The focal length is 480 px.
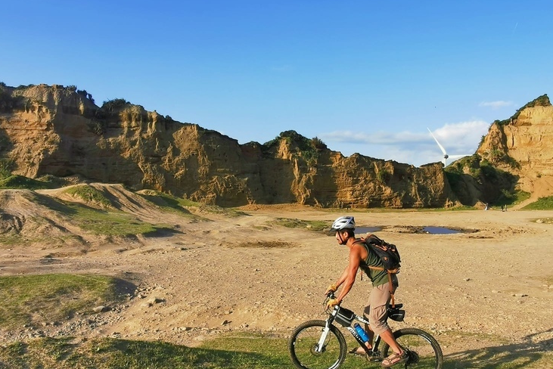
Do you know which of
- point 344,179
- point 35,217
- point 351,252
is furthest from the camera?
point 344,179

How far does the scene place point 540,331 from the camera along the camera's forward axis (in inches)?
341

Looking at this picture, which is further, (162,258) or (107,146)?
(107,146)

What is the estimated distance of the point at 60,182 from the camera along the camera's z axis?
128ft

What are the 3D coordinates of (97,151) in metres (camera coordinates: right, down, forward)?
(-16.91, -3.11, 45.22)

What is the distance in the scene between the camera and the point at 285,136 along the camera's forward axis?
189ft

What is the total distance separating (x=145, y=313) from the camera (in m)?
10.3

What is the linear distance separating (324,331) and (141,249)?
15.0m

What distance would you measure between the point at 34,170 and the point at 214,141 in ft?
57.3

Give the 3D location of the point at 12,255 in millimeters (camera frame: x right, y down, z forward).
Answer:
(-9521, 2571, 17441)

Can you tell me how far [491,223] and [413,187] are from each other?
19.5m

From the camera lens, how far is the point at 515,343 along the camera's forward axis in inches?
313

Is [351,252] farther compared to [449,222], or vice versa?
[449,222]

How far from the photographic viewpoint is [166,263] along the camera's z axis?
55.1 feet

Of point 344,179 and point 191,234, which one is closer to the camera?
point 191,234

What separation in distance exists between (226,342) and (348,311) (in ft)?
8.89

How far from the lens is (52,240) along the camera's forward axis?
20.5m

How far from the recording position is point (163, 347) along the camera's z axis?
668 centimetres

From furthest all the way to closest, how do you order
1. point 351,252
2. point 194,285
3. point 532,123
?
point 532,123 > point 194,285 > point 351,252

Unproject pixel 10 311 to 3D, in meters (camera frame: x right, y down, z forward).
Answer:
(-5.19, 2.48, 9.50)

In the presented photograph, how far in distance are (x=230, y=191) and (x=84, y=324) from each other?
4076 cm

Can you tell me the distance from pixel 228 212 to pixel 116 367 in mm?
31687

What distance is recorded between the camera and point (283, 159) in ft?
180
